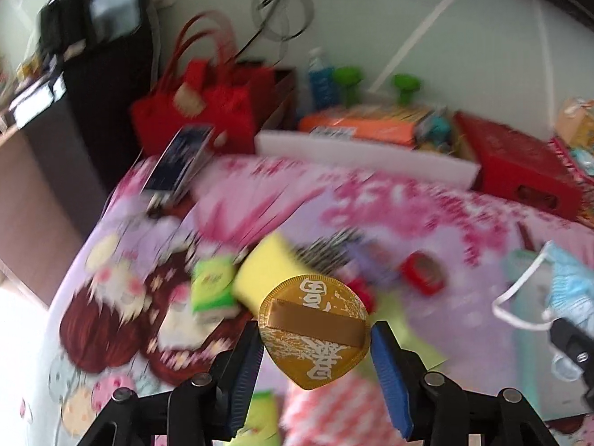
In a depth map coloured red for near and blue for far, would the yellow sponge be redder than the round gold packet @ (314, 330)? Format: JSON
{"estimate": "no"}
Moving straight at a fixed speed, which of the yellow sponge or the round gold packet @ (314, 330) would take the camera fewer seconds to touch? Format: JSON
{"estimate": "the round gold packet"}
